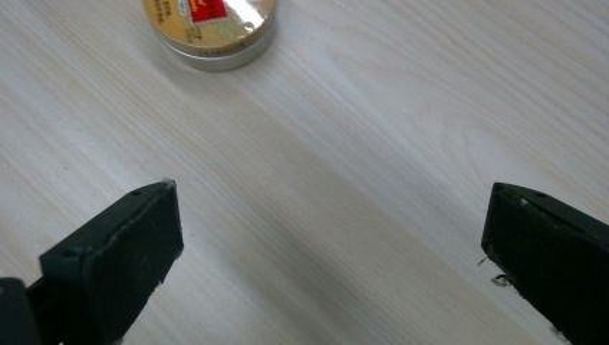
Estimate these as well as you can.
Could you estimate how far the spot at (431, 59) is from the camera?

Around 186 mm.

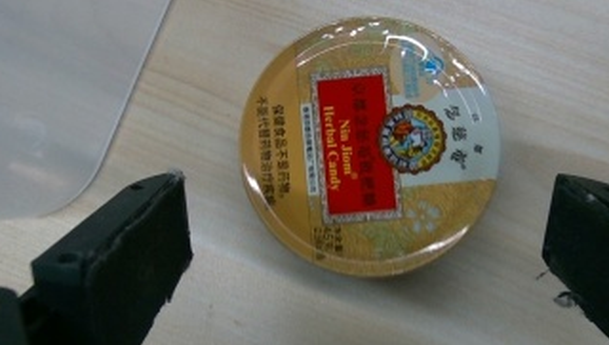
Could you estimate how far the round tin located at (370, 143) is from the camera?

Around 108 mm.

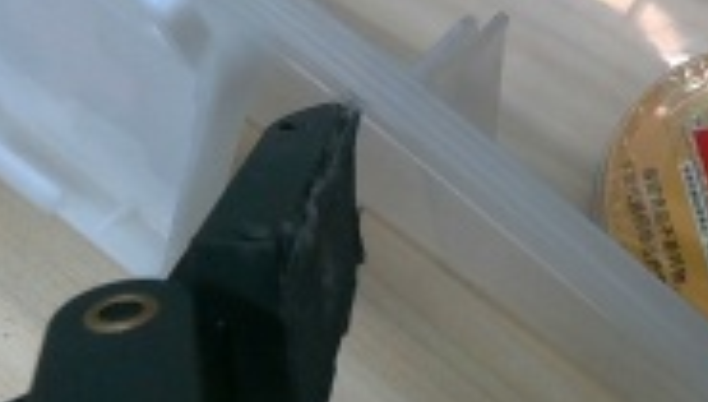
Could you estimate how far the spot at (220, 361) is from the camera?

Around 74 mm.

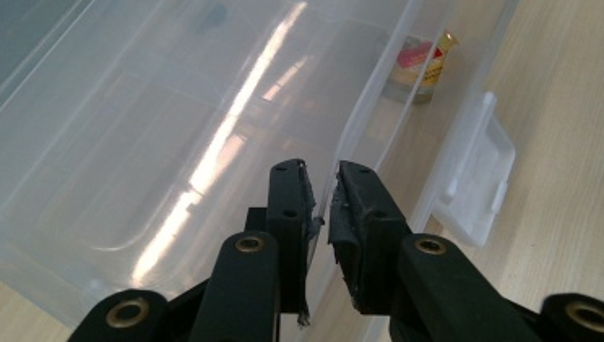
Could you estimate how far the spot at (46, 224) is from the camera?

Around 250 mm.

